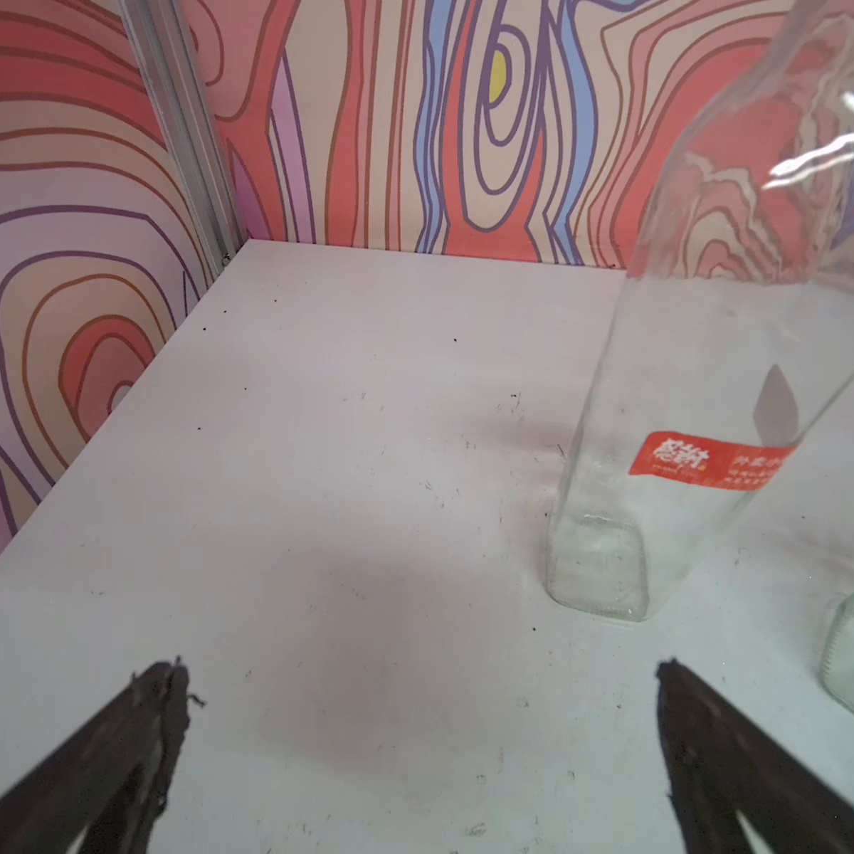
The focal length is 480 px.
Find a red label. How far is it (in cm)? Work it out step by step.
Position in the image: (680, 457)
Edge pixels: (638, 453), (778, 470)
Span in pixels = sqrt((778 - 638)^2 + (470 - 453)^2) = 141 px
Real span: about 4.1 cm
Depth = focal length * real span / span in pixels = 480 * 4.1 / 141 = 14.0 cm
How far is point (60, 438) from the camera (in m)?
0.350
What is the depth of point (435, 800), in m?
0.192
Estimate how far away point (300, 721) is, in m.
0.212
